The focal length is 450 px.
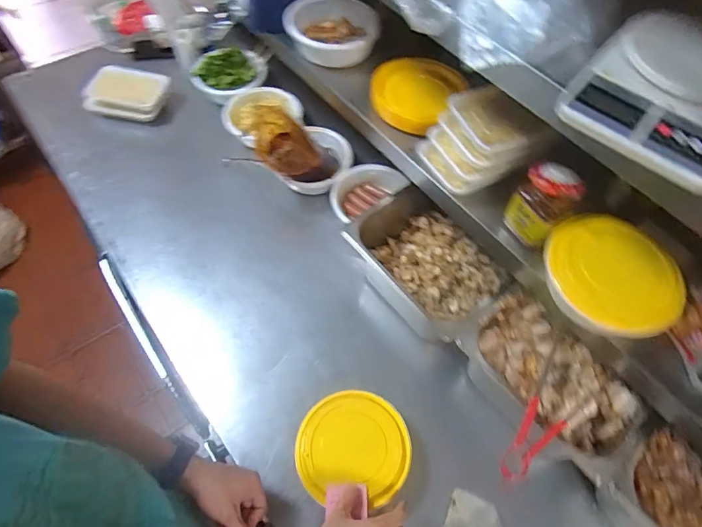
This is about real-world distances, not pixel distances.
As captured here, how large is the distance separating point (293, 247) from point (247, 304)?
0.17 metres

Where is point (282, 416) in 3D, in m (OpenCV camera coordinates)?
(-0.114, 0.257, 0.760)

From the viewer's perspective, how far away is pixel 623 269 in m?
0.56

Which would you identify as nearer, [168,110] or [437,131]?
[437,131]

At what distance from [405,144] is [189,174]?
0.54 meters

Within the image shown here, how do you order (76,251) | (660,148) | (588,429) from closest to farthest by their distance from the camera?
(660,148) → (588,429) → (76,251)

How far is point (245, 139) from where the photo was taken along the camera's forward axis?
1030 millimetres

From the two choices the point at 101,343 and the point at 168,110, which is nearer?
the point at 168,110

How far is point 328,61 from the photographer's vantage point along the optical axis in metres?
0.84

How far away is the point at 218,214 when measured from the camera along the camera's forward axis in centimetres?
98.4

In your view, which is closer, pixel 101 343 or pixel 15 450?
pixel 15 450

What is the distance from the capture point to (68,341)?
165.0 centimetres

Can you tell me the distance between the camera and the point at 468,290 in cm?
84.0

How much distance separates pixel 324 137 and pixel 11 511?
883 millimetres

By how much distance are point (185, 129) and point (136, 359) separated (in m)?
0.98

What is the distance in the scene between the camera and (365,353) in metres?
0.83

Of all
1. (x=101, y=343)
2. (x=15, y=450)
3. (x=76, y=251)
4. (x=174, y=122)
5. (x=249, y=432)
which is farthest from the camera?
(x=76, y=251)

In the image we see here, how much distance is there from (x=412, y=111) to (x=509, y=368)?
1.542 ft

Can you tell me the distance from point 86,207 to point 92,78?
35.5cm

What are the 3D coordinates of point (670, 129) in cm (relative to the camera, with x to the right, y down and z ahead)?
(28.8, -12.1, 39.3)

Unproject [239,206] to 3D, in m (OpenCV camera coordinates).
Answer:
(-0.244, -0.126, 0.999)

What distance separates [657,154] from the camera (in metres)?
0.39

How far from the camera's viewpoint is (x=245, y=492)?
604 millimetres
